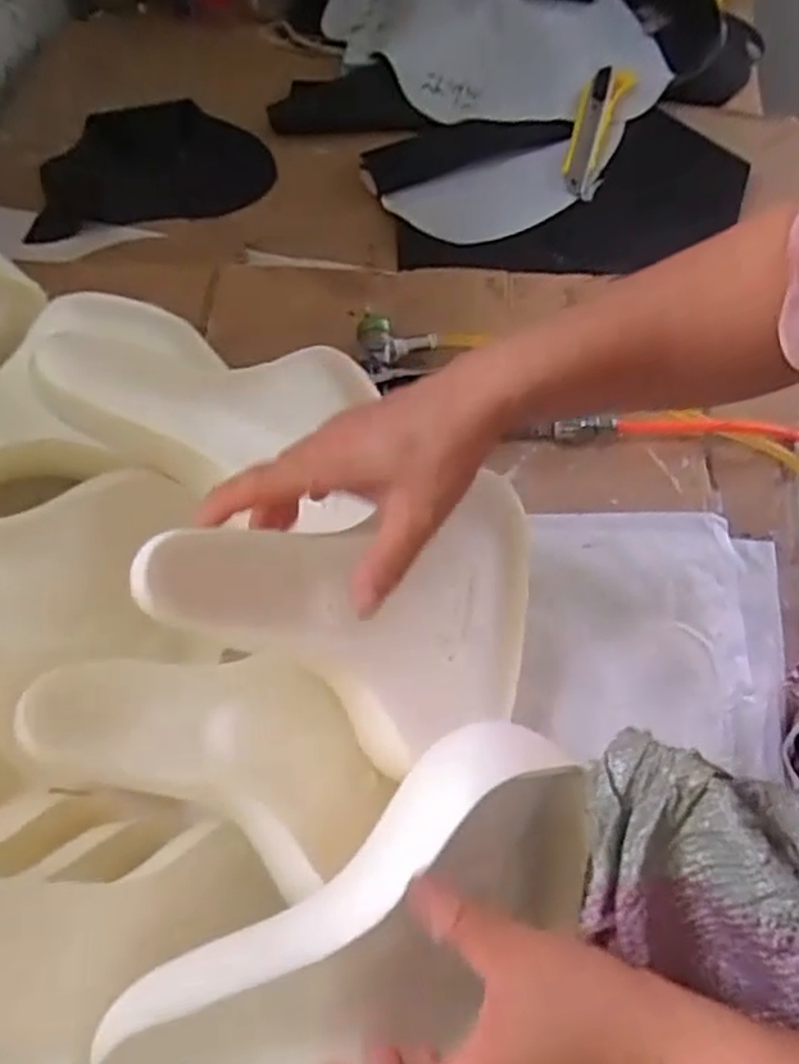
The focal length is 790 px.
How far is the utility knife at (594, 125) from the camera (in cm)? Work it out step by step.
Edges: (623, 71), (574, 197)
Actual size across the line of sight: about 14.3 cm
Size in the image = sqrt((623 - 574)^2 + (197 - 71)^2) = 135 px
Distance = focal length * actual size / size in the image = 790 * 14.3 / 135 = 83.7 cm
